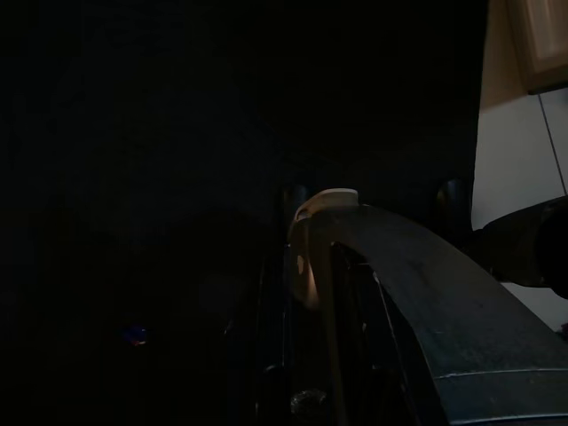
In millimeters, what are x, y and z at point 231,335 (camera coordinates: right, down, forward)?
(-12, 26, 74)

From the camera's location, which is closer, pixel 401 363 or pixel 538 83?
pixel 401 363

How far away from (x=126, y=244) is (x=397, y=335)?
0.65 metres

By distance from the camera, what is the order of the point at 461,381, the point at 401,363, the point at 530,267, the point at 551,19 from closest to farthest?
the point at 401,363
the point at 461,381
the point at 530,267
the point at 551,19

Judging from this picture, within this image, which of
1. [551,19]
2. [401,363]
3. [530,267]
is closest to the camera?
[401,363]

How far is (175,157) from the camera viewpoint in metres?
0.63

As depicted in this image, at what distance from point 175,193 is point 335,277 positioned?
58.6 cm

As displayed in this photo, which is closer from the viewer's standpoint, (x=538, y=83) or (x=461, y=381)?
(x=461, y=381)

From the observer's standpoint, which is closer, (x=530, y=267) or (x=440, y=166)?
(x=530, y=267)

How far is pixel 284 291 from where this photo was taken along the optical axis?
87 mm

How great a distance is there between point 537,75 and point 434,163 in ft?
0.73

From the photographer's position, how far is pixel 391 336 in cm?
7.3

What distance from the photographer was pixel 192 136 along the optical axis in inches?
24.89

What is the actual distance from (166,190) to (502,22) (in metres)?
0.71

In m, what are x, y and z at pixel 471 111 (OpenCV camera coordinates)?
(0.357, -0.189, 0.694)

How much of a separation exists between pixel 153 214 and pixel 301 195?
0.27 meters

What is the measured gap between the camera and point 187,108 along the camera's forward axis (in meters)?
0.63

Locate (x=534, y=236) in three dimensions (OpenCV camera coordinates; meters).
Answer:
(0.257, 0.029, 0.371)

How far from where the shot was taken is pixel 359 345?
72 millimetres

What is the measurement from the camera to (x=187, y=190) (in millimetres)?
640

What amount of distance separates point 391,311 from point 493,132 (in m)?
0.73

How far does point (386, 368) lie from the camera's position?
66 mm

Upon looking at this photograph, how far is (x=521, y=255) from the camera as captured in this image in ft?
1.28
